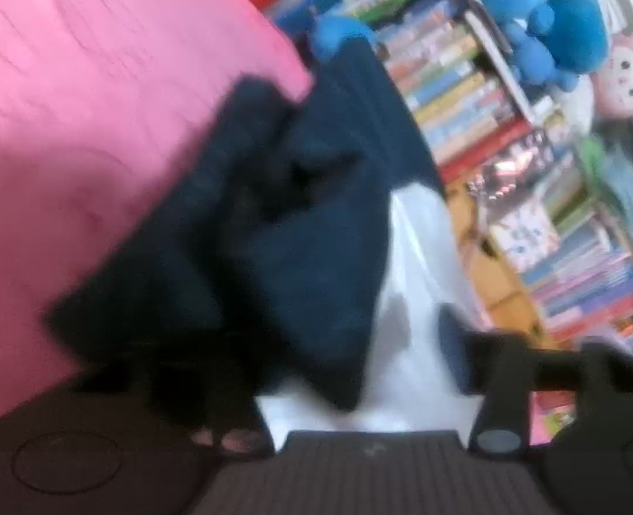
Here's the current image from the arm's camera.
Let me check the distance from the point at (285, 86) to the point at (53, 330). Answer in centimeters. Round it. 36 cm
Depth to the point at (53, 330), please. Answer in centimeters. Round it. 10 cm
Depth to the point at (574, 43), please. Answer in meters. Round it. 0.50 m
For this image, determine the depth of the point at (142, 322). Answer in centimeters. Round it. 12 cm
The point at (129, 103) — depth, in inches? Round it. 7 in
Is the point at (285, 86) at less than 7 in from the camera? no
